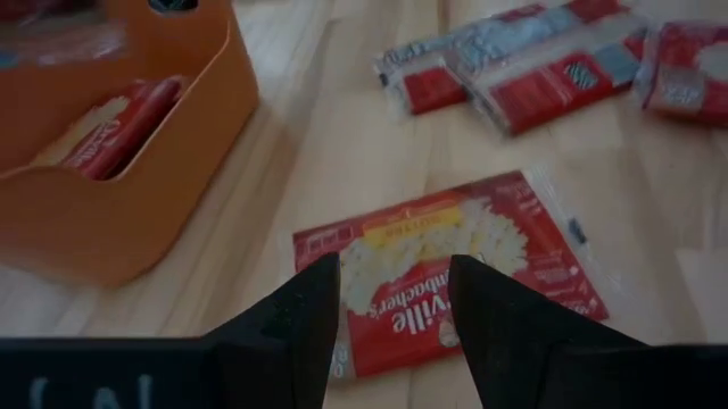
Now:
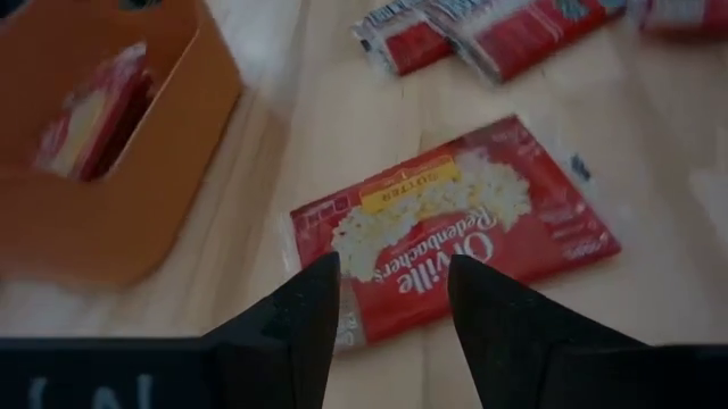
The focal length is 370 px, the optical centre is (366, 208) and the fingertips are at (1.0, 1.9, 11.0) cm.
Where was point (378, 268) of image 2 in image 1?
[374, 303]
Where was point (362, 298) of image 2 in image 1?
[355, 331]
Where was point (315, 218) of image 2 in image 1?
[317, 244]
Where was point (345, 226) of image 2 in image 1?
[345, 256]
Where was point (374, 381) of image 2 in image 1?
out of view
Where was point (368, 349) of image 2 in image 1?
[356, 384]
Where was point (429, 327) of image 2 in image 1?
[417, 369]
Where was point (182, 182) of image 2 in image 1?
[188, 189]
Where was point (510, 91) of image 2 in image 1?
[517, 146]
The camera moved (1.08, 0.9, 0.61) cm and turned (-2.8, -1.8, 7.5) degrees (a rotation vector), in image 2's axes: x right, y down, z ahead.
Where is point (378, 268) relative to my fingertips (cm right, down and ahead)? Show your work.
Same point in image 1: (374, 303)
Lens distortion: small
With the camera's turn undone = (374, 303) rotated by (2.8, 1.8, -7.5) degrees = (397, 282)
Shift in x = 397 - 378 = 19 px
Pixels from centre = 397 - 366 = 31 px
Depth = (focal length · move right - pixels from centre · move ahead) / shift = (370 · 1.08 - 31 · 0.61) / 19 = (399.6 - 18.91) / 19 = 380.69 / 19 = 20.0 cm
Right of the camera = (x - centre x) · depth / focal length = (378 - 366) · 20.0 / 370 = 0.6 cm
Down from the camera = (y - centre y) · depth / focal length = (268 - 208) · 20.0 / 370 = 3.2 cm
Offset = (right, down, depth) - fingertips = (0.6, 3.2, 20.0) - (1.0, 1.9, 11.0) = (-0.4, 1.3, 9.0) cm
Between the fingers? no
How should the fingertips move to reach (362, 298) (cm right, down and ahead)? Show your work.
Same point in image 1: (355, 331)
Lens distortion: small
With the camera's turn undone = (355, 331) rotated by (2.8, 1.8, -7.5) degrees = (381, 311)
Shift in x = 381 - 362 = 19 px
Pixels from centre = 381 - 366 = 15 px
Depth = (focal length · move right - pixels from centre · move ahead) / shift = (370 · 1.08 - 15 · 0.61) / 19 = (399.6 - 9.15) / 19 = 390.45 / 19 = 20.6 cm
Right of the camera = (x - centre x) · depth / focal length = (362 - 366) · 20.6 / 370 = -0.2 cm
Down from the camera = (y - centre y) · depth / focal length = (298 - 208) · 20.6 / 370 = 5.0 cm
Offset = (right, down, depth) - fingertips = (-0.2, 5.0, 20.6) - (1.0, 1.9, 11.0) = (-1.2, 3.1, 9.6) cm
Between the fingers? no
